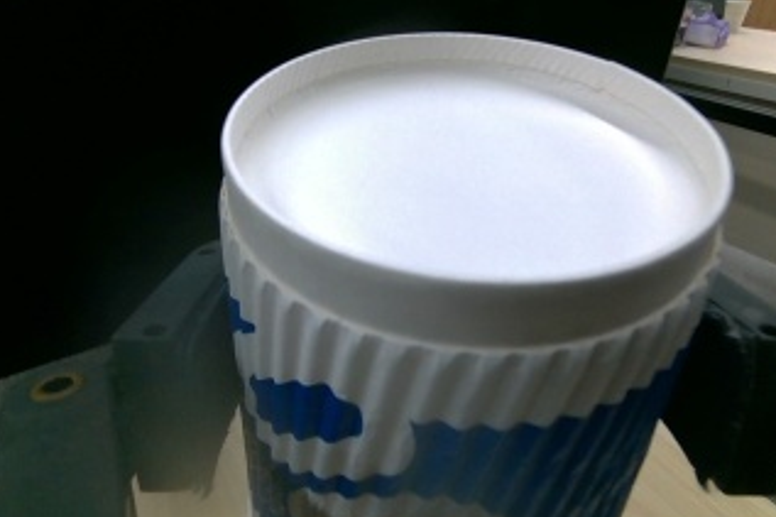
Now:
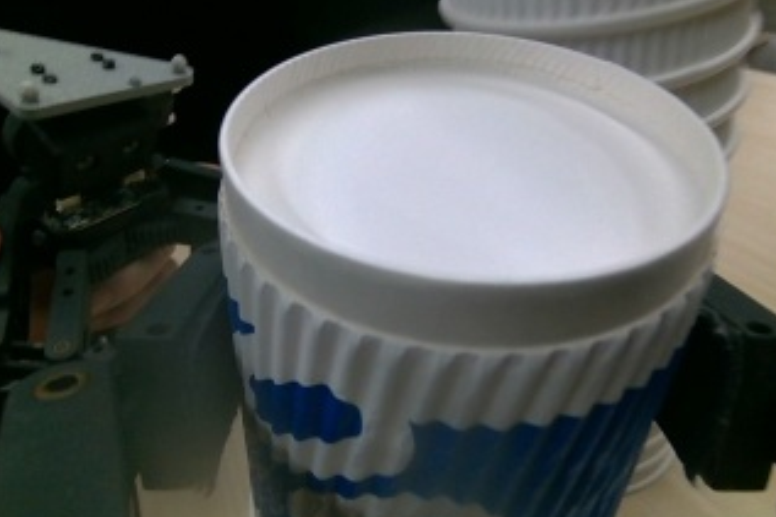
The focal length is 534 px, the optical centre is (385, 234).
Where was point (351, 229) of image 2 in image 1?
moved
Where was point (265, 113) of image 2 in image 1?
moved
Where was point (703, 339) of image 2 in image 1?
on the gripper
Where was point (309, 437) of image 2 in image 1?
on the gripper
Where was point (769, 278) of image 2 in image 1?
out of view
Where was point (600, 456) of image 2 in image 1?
on the gripper
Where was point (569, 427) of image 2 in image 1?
on the gripper
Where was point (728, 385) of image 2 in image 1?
on the gripper
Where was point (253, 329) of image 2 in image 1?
on the gripper
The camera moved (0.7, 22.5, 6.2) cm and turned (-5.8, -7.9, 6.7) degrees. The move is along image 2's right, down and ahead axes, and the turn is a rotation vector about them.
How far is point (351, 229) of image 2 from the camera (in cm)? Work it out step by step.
In image 1: it moved, so can't triangulate
Estimated depth ≈ 5.9 cm
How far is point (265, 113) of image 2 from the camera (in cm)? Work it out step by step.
In image 1: it moved, so can't triangulate
Estimated depth ≈ 7.4 cm
